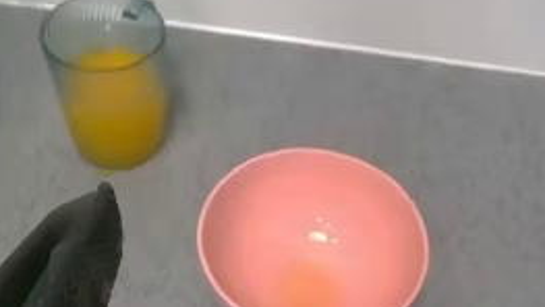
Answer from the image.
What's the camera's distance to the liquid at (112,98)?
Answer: 47.2 cm
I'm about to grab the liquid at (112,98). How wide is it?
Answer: 7.3 cm
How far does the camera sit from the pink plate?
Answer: 49.6 cm
